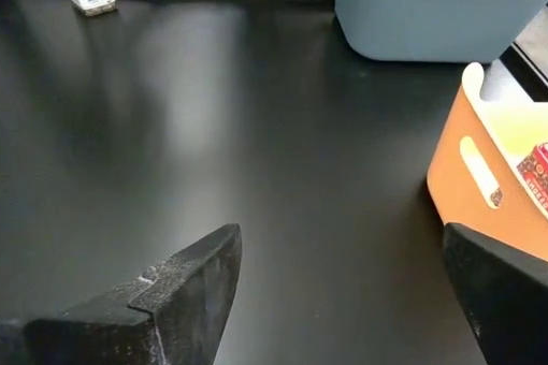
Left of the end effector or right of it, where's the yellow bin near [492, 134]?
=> Right
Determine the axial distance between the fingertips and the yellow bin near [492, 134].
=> 0.135 m
